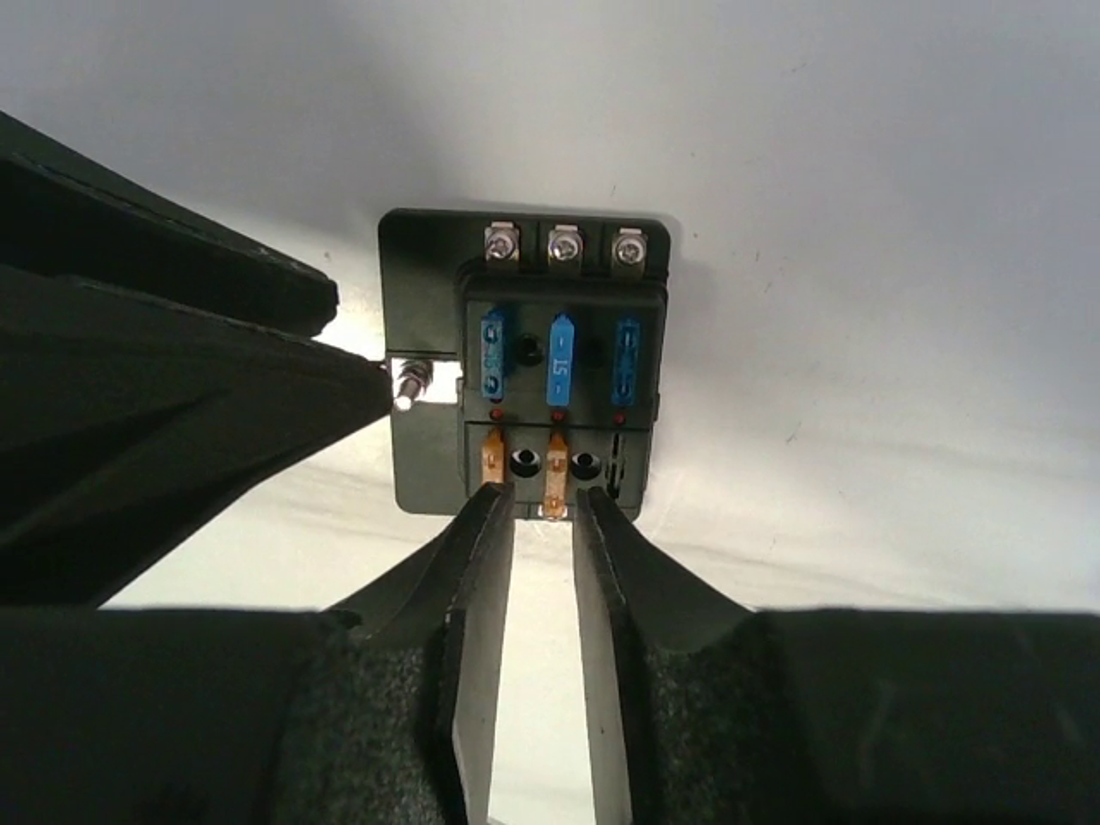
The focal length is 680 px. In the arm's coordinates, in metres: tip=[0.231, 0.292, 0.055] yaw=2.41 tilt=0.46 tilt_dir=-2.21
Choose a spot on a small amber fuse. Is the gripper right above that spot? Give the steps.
Small amber fuse: pixel (559, 451)
Going straight down, the gripper lands at: (536, 452)
Offset right in the picture ≈ 0.006 m
Offset up in the picture ≈ 0.003 m
Picture right, in the arm's axes = (cos(yaw), sin(yaw)) = (cos(2.41), sin(2.41)) = (-0.744, 0.668)
Picture up, in the arm's axes = (-sin(yaw), cos(yaw)) = (-0.668, -0.744)
Move = offset right * picture right + offset up * picture up = 0.006 * (-0.744, 0.668) + 0.003 * (-0.668, -0.744) = (-0.006, 0.002) m
New position = tip + move = (0.231, 0.292) + (-0.006, 0.002) = (0.225, 0.294) m
Length of the move = sqrt((-0.006)^2 + 0.002^2) = 0.006 m
Lined up (within 0.02 m)? 0.006 < 0.02, so yes
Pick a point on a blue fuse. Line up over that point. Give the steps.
Blue fuse: pixel (559, 377)
Going straight down, the gripper lands at: (536, 452)
Offset right in the picture ≈ 0.006 m
Offset up in the picture ≈ 0.022 m
Picture right, in the arm's axes = (cos(yaw), sin(yaw)) = (cos(2.41), sin(2.41)) = (-0.744, 0.668)
Picture up, in the arm's axes = (-sin(yaw), cos(yaw)) = (-0.668, -0.744)
Move = offset right * picture right + offset up * picture up = 0.006 * (-0.744, 0.668) + 0.022 * (-0.668, -0.744) = (-0.019, -0.012) m
New position = tip + move = (0.231, 0.292) + (-0.019, -0.012) = (0.212, 0.280) m
Length of the move = sqrt((-0.019)^2 + (-0.012)^2) = 0.022 m
Already lined up (within 0.02 m)? 0.022 >= 0.02, so no
